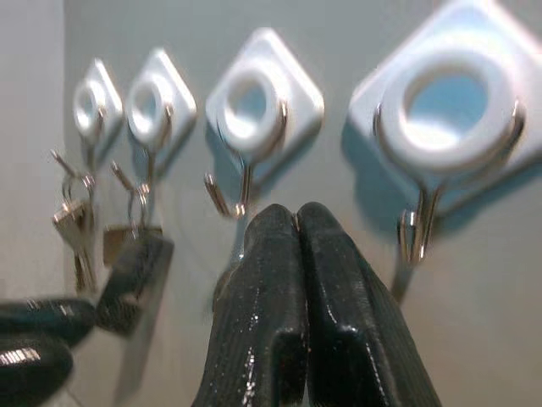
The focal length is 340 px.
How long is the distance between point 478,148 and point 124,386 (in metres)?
0.21

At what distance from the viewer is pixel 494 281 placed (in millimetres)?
79

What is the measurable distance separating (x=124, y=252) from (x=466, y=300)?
133 millimetres

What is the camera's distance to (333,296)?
0.06 m

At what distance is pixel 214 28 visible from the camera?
13.6 centimetres

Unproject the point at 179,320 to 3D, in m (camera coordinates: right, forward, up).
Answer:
(-0.042, 0.157, -0.055)

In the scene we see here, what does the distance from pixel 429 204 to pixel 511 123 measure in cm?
2.5

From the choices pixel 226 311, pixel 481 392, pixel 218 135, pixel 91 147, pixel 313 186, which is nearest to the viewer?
pixel 226 311

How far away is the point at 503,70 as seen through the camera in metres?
0.07

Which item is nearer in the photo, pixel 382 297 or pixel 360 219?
pixel 382 297

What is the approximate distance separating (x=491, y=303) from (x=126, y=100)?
178 mm

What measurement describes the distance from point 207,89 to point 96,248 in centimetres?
12.4

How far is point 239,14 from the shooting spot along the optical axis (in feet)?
0.42

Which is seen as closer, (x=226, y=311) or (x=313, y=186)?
(x=226, y=311)

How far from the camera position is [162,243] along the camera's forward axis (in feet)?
0.51

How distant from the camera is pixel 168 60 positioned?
15.4cm

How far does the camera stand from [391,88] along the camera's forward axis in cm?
8.8

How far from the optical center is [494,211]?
0.258ft

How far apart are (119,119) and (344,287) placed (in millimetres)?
163

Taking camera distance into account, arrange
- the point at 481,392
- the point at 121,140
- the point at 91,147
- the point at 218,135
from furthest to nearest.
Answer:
the point at 91,147
the point at 121,140
the point at 218,135
the point at 481,392

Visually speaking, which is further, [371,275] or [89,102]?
[89,102]

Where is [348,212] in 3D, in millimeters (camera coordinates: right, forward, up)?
(23, 103, -4)

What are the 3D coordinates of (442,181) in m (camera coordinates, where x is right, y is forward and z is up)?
(0.042, 0.084, 0.005)
